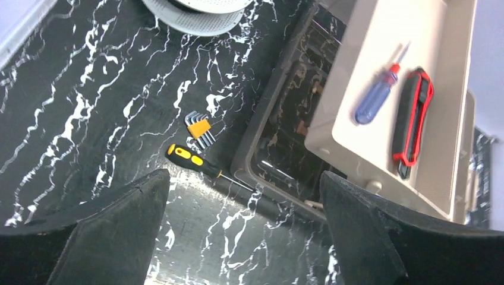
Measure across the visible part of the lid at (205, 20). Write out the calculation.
Actual size ≈ 14.0 cm
Opposite edges: (154, 14), (236, 24)
Size in the image = √((236 - 154)² + (24 - 14)²) = 83 px
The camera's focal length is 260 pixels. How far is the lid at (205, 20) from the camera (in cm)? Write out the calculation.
Depth = focal length · actual size / size in the image = 260 · 14.0 / 83 = 43.9 cm
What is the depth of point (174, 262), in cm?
35.7
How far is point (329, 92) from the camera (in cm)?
26.0
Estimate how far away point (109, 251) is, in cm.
8.6
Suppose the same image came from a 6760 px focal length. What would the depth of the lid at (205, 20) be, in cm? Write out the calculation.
Depth = focal length · actual size / size in the image = 6760 · 14.0 / 83 = 1140.2 cm
